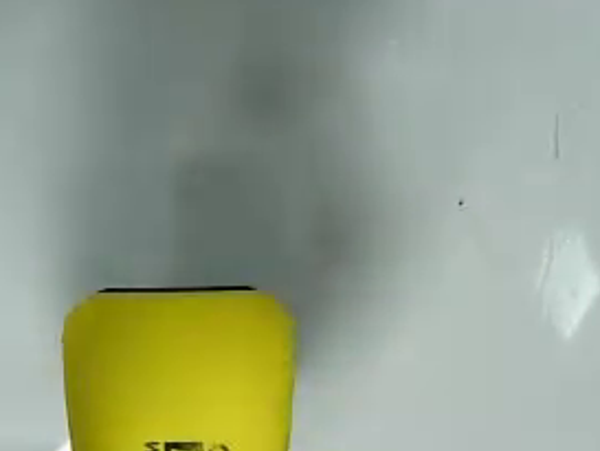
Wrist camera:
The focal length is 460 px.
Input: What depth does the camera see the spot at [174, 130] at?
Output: About 14.7cm
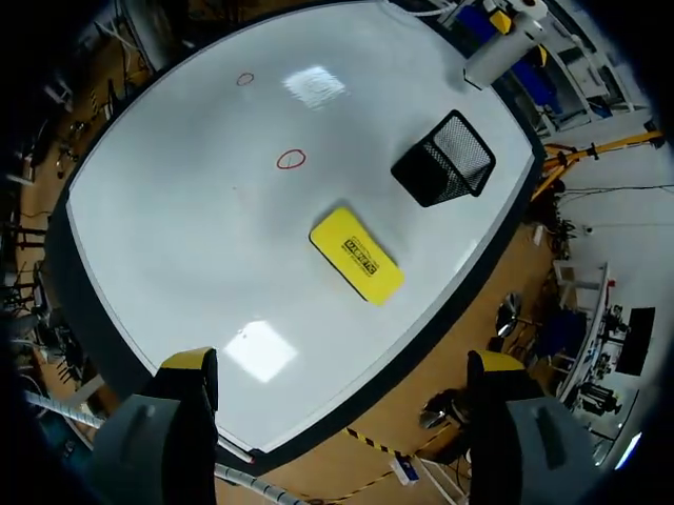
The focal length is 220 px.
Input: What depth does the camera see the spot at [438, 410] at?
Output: About 119.7cm
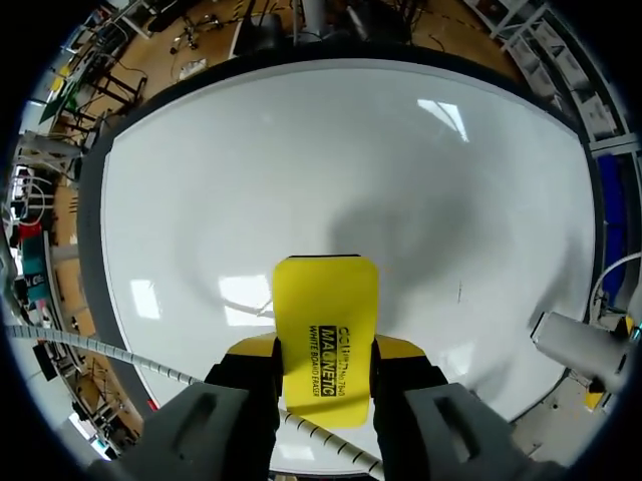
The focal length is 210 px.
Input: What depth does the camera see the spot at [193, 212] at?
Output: About 17.0cm
